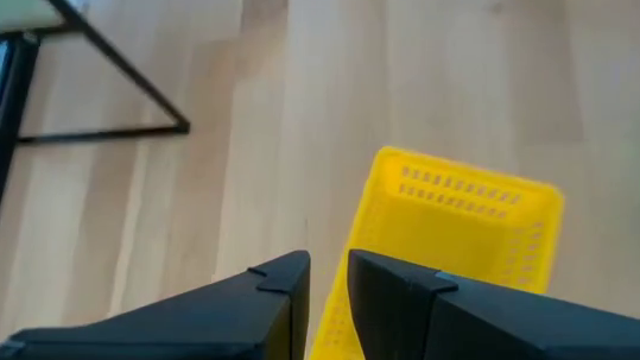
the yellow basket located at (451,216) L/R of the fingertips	right
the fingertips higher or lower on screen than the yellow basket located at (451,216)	lower
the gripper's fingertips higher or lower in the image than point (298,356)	higher
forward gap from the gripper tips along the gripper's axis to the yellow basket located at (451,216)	18.0 cm
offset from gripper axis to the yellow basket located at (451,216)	right: 11.4 cm, down: 5.4 cm
